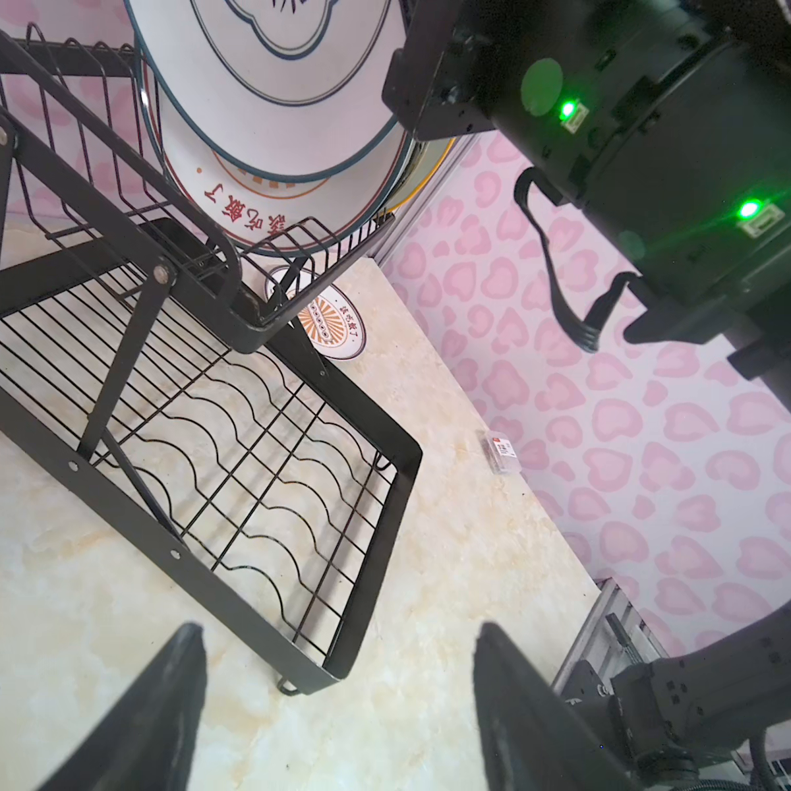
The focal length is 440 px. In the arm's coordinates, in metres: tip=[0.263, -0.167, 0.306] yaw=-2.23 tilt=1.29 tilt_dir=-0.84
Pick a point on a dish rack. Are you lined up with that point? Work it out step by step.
Dish rack: at (178, 405)
Going straight down, the gripper lands at: (78, 788)
Error right in the picture ≈ -0.013 m (as if seen from straight overhead; perspective puts the point's pixel right of the landing spot)
Error up in the picture ≈ 0.278 m
Picture right, in the arm's axes = (cos(yaw), sin(yaw)) = (cos(-2.23), sin(-2.23)) = (-0.612, -0.790)
Picture up, in the arm's axes = (-sin(yaw), cos(yaw)) = (0.790, -0.612)
Move = error right · picture right + error up · picture up = -0.013 · (-0.612, -0.790) + 0.278 · (0.790, -0.612) = (0.228, -0.160) m
Goal = tip + move = (0.263, -0.167) + (0.228, -0.160) = (0.491, -0.327) m
Length of the move = √(0.228² + (-0.160)²) = 0.279 m
Lined up (within 0.02 m)? 0.279 ≥ 0.02, so no
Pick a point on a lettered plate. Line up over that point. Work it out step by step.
Lettered plate: at (271, 70)
Going straight down, the gripper lands at: (78, 788)
Error right in the picture ≈ -0.051 m (as if seen from straight overhead; perspective puts the point's pixel right of the landing spot)
Error up in the picture ≈ 0.285 m
Picture right, in the arm's axes = (cos(yaw), sin(yaw)) = (cos(-2.23), sin(-2.23)) = (-0.612, -0.790)
Picture up, in the arm's axes = (-sin(yaw), cos(yaw)) = (0.790, -0.612)
Move = error right · picture right + error up · picture up = -0.051 · (-0.612, -0.790) + 0.285 · (0.790, -0.612) = (0.256, -0.134) m
Goal = tip + move = (0.263, -0.167) + (0.256, -0.134) = (0.519, -0.301) m
Length of the move = √(0.256² + (-0.134)²) = 0.289 m
Lined up before the move (within 0.02 m)? 0.289 ≥ 0.02, so no
